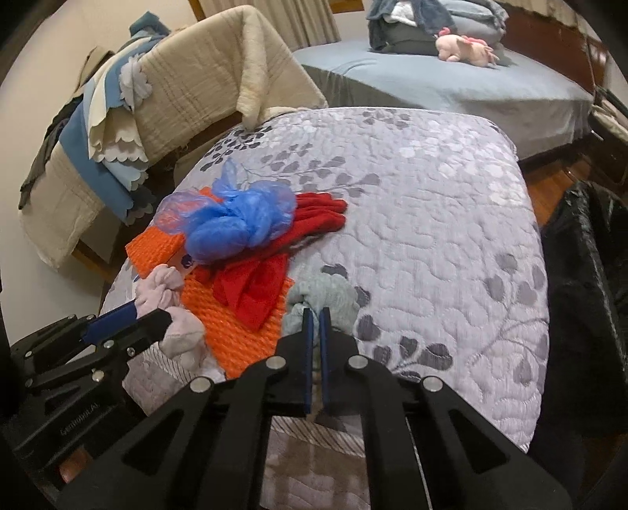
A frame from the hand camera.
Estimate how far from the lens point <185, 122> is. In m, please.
Around 0.453 m
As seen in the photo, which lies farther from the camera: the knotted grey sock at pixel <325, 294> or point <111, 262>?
Point <111, 262>
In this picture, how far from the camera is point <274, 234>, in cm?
Around 20.4 cm
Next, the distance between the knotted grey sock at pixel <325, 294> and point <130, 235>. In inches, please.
Around 60.3 in
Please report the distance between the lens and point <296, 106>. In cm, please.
Around 54.5 cm
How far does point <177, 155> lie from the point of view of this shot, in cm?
Around 179.9 cm
